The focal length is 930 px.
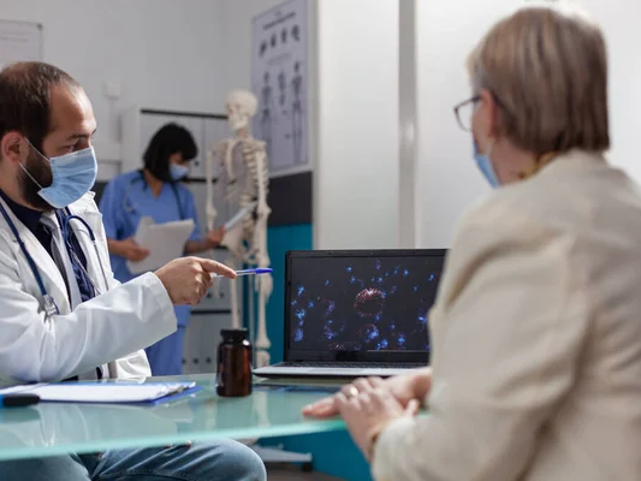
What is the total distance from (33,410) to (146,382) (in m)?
0.30

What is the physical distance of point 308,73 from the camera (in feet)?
14.2

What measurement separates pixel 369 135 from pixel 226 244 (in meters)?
0.90

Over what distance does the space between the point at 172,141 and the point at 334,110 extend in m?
0.88

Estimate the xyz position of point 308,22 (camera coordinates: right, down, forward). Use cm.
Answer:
(-6, -102, 438)

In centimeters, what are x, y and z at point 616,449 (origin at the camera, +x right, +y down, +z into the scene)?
(29, 21, 93)

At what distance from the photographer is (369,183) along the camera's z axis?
3932 mm

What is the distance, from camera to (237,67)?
5.21 metres

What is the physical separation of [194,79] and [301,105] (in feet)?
3.64

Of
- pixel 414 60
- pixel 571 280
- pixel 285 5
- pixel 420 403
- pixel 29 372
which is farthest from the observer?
pixel 285 5

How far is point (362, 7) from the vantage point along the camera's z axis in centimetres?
391

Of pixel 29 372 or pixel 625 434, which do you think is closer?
pixel 625 434

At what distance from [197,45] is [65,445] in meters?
4.41

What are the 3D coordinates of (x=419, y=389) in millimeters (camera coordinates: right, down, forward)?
(141, 212, 1336)

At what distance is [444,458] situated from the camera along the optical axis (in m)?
0.95

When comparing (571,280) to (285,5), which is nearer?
(571,280)

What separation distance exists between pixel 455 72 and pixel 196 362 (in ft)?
7.54

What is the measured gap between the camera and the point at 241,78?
5163 mm

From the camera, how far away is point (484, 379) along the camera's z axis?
0.92 m

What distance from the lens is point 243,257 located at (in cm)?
437

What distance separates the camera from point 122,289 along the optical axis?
5.62 ft

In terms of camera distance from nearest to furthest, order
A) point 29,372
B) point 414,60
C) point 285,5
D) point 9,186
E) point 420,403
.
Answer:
point 420,403
point 29,372
point 9,186
point 414,60
point 285,5
